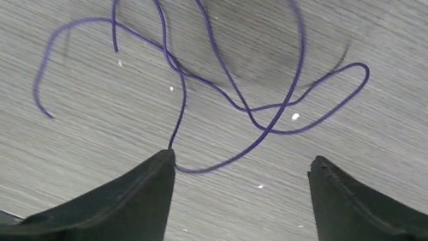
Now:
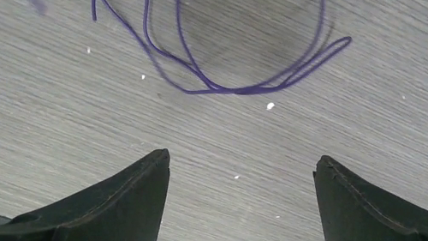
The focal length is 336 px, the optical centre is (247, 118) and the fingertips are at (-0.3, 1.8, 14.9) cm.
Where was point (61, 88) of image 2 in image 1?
[92, 100]
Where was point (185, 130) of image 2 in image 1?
[211, 140]
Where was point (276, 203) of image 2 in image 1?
[299, 213]
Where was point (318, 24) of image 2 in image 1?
[343, 37]
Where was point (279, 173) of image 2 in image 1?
[303, 183]
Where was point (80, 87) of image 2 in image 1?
[111, 98]
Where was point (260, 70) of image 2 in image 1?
[286, 82]
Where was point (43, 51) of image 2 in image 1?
[76, 63]
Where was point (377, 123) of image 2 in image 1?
[402, 134]
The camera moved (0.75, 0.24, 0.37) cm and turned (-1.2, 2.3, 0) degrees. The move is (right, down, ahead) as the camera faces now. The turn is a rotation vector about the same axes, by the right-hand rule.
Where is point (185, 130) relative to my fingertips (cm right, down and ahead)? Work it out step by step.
Same point in image 1: (211, 140)
Lens distortion: small
Corrected for the turn = (211, 140) rotated by (1.2, -2.3, 0) degrees = (197, 133)
Disparity in x = 197 - 185 = 12 px
Pixels from centre = 197 - 247 = -50 px
Depth = (focal length · move right - pixels from centre · move ahead) / disparity = (336 · 0.75 - (-50) · 0.37) / 12 = (252 - (-18.5)) / 12 = 270.5 / 12 = 22.5 cm
Right of the camera = (x - centre x) · depth / focal length = (185 - 247) · 22.5 / 336 = -4.2 cm
Down from the camera = (y - centre y) · depth / focal length = (130 - 118) · 22.5 / 336 = 0.8 cm
Offset = (right, down, depth) - fingertips = (-4.2, 0.8, 22.5) - (-0.3, 1.8, 14.9) = (-3.9, -1.0, 7.6) cm
Between the fingers? no
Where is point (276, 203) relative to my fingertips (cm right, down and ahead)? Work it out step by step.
Same point in image 1: (299, 213)
Lens distortion: small
Corrected for the turn = (299, 213) rotated by (1.2, -2.3, 0) degrees = (285, 205)
Disparity in x = 285 - 276 = 9 px, too small to triangulate
Depth by eye ≈ 25.2 cm
Right of the camera = (x - centre x) · depth / focal length = (276 - 247) · 25.2 / 336 = 2.2 cm
Down from the camera = (y - centre y) · depth / focal length = (203 - 118) · 25.2 / 336 = 6.4 cm
Offset = (right, down, depth) - fingertips = (2.2, 6.4, 25.2) - (-0.3, 1.8, 14.9) = (2.5, 4.6, 10.3) cm
Between the fingers? no
